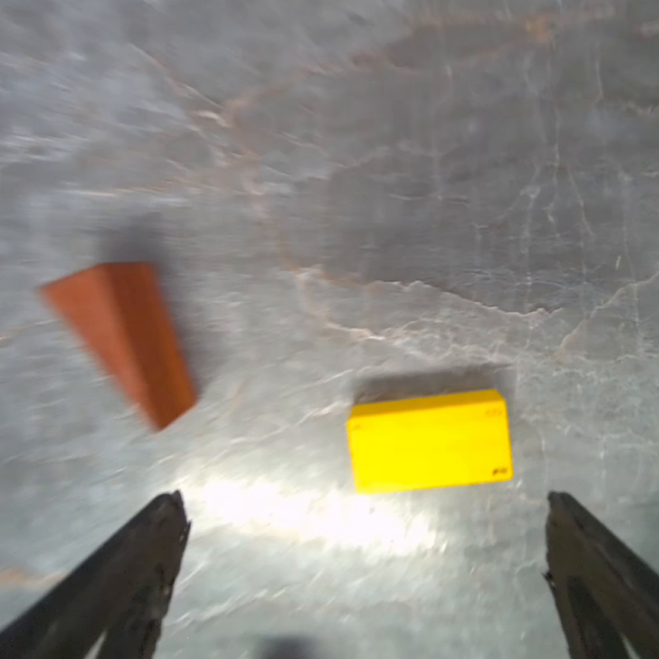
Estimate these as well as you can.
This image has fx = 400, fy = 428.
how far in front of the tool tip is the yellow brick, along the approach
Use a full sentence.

The axial distance from the jaws to the yellow brick is 48 millimeters.

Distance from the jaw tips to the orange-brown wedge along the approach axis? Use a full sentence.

The along-axis distance from the fingertips to the orange-brown wedge works out to 57 millimeters.

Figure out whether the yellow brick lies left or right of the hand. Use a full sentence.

To bring the tool in line with the yellow brick, nudge it right.

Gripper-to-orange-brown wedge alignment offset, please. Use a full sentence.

Aligning the claw with the orange-brown wedge in the gripper's frame takes 83 millimeters to the left and 13 millimeters up.

